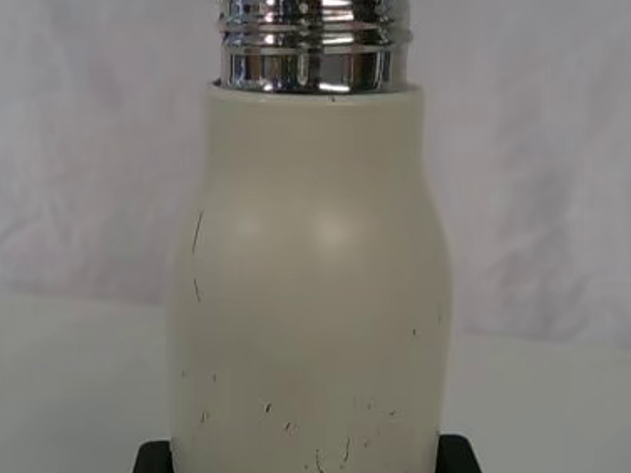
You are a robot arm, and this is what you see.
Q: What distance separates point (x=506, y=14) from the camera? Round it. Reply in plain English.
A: Point (x=506, y=14) is at a depth of 0.46 m.
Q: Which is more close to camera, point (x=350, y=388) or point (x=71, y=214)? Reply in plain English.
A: Of point (x=350, y=388) and point (x=71, y=214), the camera is closer to point (x=350, y=388).
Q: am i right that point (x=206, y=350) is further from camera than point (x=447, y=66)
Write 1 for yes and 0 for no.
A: 0
